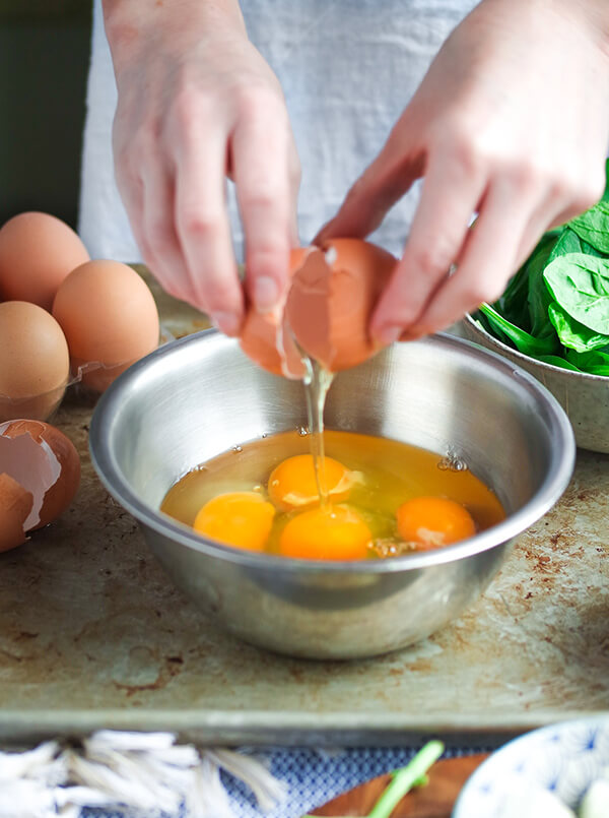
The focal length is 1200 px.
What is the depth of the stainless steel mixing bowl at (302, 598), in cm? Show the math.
Edge pixels: (91, 464), (573, 464)
Real size ≈ 21.2 cm
Size in pixels = 573 - 91 = 482 px
Depth = focal length × real size / size in pixels = 1200 × 21.2 / 482 = 52.8 cm
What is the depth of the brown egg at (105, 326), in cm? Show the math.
Edge pixels: (68, 275), (137, 361)
Real size ≈ 5.9 cm
Size in pixels = √((137 - 68)² + (361 - 275)²) = 110 px
Depth = focal length × real size / size in pixels = 1200 × 5.9 / 110 = 64.4 cm
